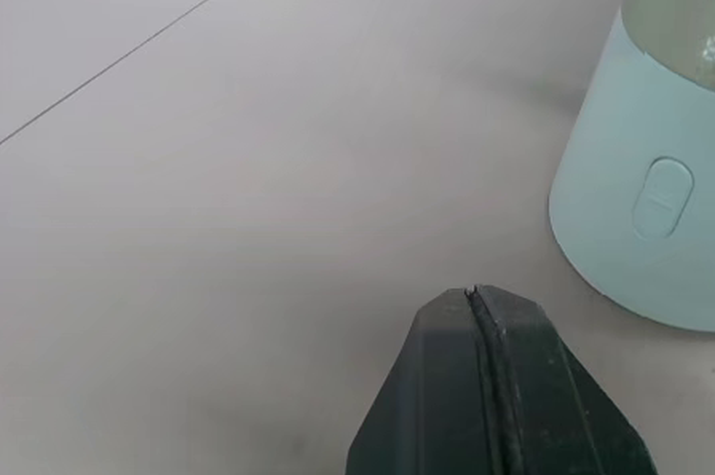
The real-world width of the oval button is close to 1.0cm.
